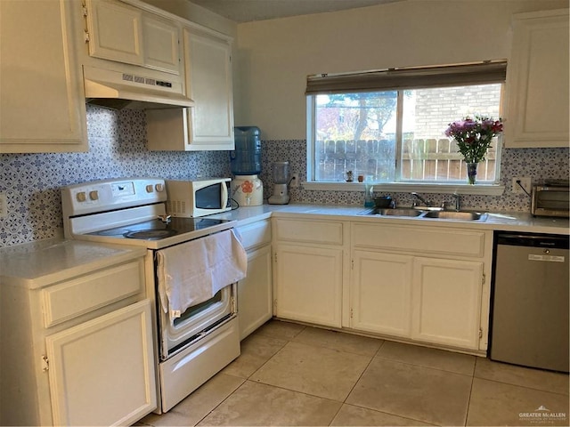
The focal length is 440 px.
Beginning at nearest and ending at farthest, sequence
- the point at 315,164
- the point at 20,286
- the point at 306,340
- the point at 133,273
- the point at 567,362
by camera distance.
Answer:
the point at 20,286 → the point at 133,273 → the point at 567,362 → the point at 306,340 → the point at 315,164

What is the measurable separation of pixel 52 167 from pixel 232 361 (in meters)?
1.53

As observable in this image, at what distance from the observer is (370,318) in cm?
302

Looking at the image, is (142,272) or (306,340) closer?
(142,272)

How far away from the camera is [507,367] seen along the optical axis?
2.65m

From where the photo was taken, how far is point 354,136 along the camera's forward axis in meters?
3.57

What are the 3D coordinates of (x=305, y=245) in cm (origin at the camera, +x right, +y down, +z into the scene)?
(15, 22, 314)

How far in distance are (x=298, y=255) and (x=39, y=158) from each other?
68.3 inches

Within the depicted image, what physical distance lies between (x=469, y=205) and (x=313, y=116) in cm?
142

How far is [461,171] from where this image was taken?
3252mm

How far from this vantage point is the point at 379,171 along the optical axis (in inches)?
138

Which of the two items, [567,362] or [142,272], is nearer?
[142,272]

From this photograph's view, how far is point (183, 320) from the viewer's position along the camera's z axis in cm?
233

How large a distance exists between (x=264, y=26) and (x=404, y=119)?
1394mm

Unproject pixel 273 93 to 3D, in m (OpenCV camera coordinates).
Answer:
(-0.09, -1.00, 3.71)

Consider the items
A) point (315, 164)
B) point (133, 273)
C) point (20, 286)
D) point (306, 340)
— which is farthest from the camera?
point (315, 164)

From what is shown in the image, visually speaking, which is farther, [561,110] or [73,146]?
[561,110]

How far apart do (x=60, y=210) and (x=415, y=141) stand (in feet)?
8.07

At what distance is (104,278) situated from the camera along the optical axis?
6.15ft

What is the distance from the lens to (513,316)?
2.62 m

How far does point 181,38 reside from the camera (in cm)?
271

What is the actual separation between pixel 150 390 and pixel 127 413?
0.14 metres

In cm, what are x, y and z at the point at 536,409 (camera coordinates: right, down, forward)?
(127, 99, 224)
